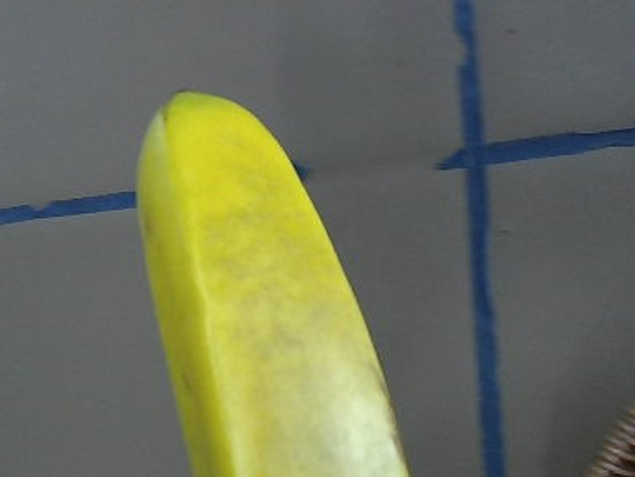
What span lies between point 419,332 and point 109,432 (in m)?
0.191

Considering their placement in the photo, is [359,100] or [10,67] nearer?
[359,100]

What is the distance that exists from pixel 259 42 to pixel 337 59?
0.158ft

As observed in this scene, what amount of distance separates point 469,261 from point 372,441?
0.251 meters

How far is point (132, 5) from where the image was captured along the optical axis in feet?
1.517

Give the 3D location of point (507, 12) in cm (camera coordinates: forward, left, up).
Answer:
(38.2, -9.0, 10.8)

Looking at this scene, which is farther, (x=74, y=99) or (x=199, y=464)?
(x=74, y=99)

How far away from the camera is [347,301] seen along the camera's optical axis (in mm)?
145

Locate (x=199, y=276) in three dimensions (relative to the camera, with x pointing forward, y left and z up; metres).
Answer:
(0.139, 0.021, -0.007)

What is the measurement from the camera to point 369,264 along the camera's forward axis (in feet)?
1.286

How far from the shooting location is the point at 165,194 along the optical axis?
15.0 centimetres

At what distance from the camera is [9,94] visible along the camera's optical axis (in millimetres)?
491

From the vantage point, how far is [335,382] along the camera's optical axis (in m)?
0.135

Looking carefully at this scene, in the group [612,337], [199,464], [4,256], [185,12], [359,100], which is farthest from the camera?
[4,256]

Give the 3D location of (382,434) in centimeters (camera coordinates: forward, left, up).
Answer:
(13.4, -1.1, -3.4)

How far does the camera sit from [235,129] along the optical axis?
16.1 centimetres

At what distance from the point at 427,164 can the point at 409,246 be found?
0.041 metres

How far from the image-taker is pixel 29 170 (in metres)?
0.478

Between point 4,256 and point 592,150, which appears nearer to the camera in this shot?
point 592,150

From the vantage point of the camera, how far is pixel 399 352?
38.1cm

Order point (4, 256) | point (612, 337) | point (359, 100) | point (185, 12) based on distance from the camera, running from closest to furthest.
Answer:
1. point (612, 337)
2. point (359, 100)
3. point (185, 12)
4. point (4, 256)

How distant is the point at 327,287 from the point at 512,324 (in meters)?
0.239

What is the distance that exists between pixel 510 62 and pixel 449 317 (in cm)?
12.5
